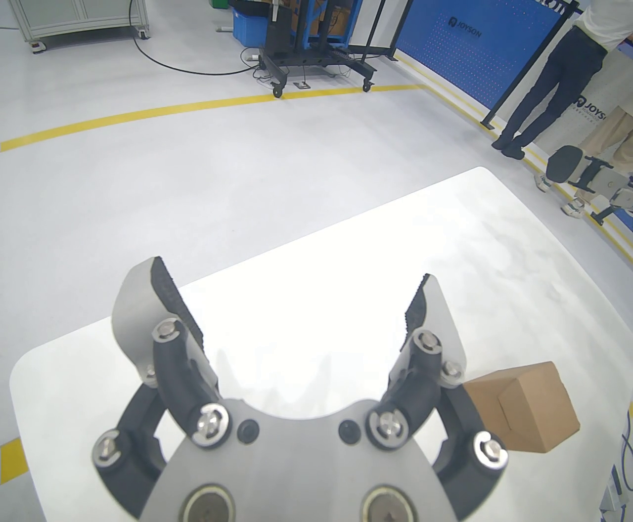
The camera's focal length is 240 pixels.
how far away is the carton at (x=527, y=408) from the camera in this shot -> Maybe 238 mm.
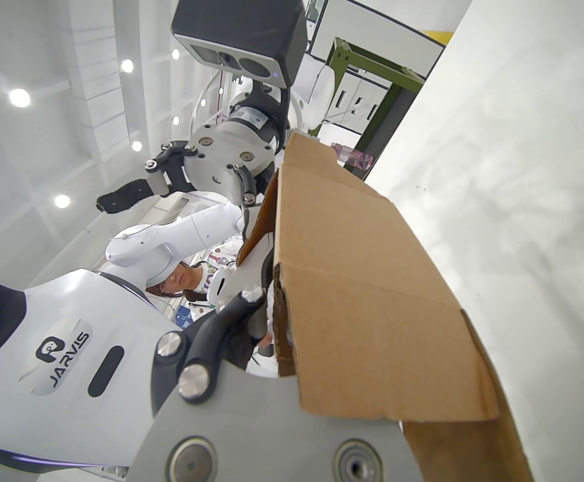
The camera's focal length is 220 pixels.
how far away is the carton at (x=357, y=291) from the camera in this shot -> Maybe 68 mm.
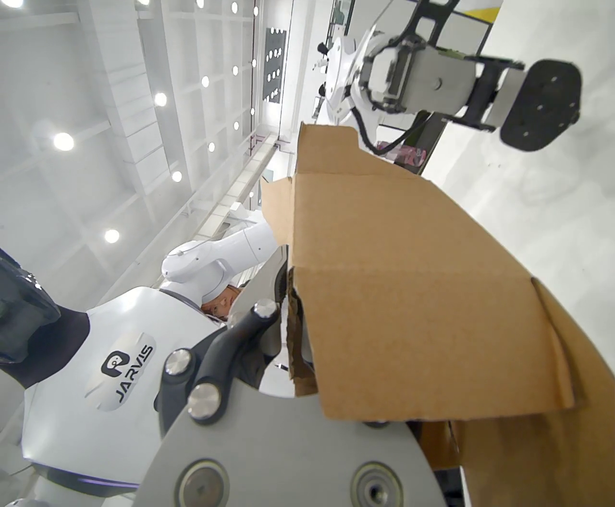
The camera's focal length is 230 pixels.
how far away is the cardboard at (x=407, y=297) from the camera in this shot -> Maybe 64 mm.
